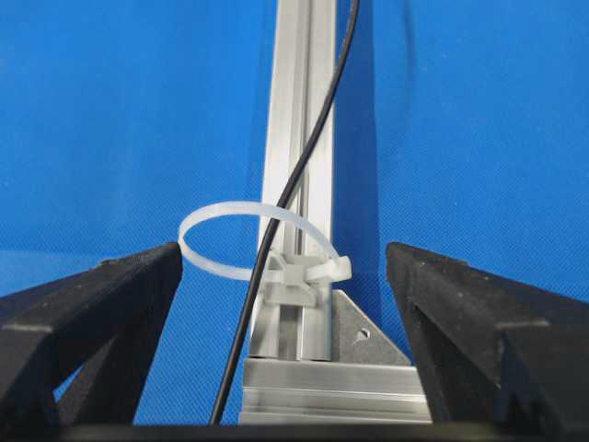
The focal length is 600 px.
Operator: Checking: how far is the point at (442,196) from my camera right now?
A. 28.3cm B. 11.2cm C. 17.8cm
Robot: A
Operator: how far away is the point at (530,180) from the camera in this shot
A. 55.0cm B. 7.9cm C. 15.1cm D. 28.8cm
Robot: D
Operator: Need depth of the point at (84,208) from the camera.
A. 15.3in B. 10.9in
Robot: B
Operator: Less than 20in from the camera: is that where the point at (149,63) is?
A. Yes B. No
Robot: A
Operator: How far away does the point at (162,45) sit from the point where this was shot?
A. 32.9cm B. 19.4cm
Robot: A
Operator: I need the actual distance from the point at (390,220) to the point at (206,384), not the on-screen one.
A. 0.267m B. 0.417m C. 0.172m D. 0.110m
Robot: D
